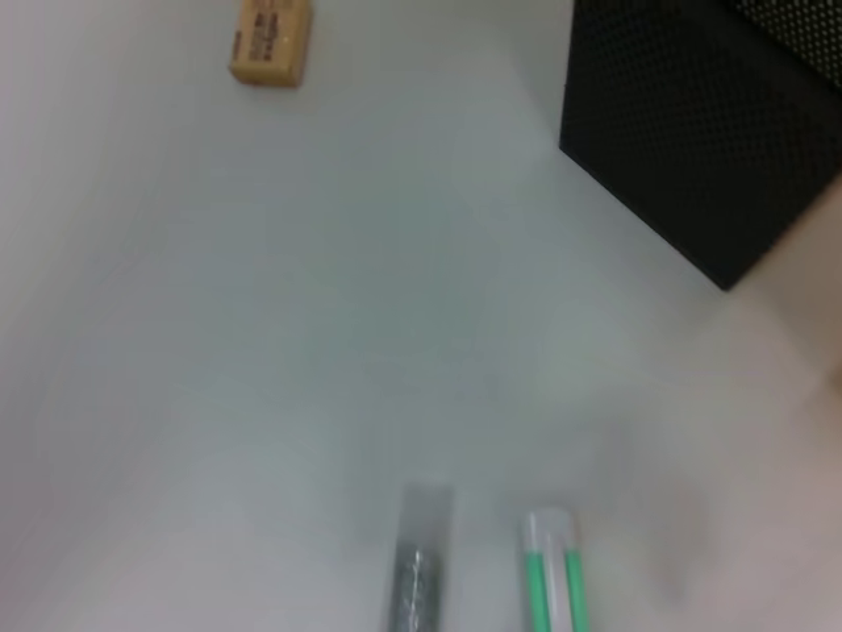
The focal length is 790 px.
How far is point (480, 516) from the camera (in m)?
0.238
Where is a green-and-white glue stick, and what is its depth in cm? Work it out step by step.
Location: (554, 560)
Endpoints: (526, 575), (581, 568)
Size in the image = √((581 - 526)² + (575 - 568)²) = 55 px
Physical size ≈ 1.5 cm
Depth = focal length × physical size / size in the image = 790 × 1.5 / 55 = 21.5 cm
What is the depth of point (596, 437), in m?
0.240
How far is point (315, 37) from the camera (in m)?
0.283
